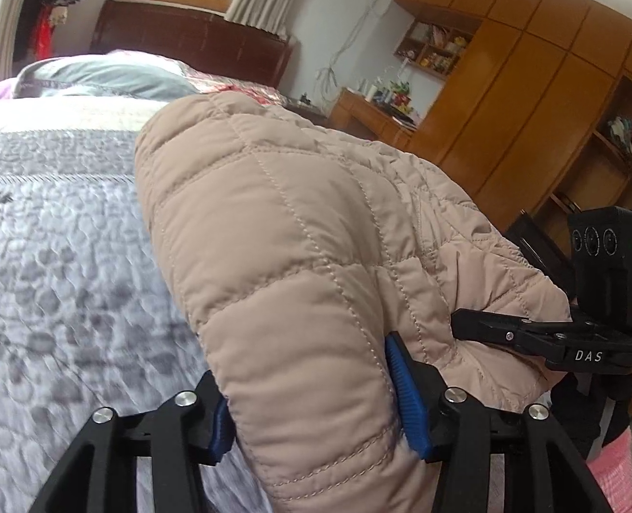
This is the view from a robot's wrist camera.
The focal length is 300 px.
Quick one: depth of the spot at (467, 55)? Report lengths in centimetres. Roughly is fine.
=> 157
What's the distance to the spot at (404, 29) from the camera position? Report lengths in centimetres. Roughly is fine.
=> 243
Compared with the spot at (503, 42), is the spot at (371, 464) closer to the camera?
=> Yes.
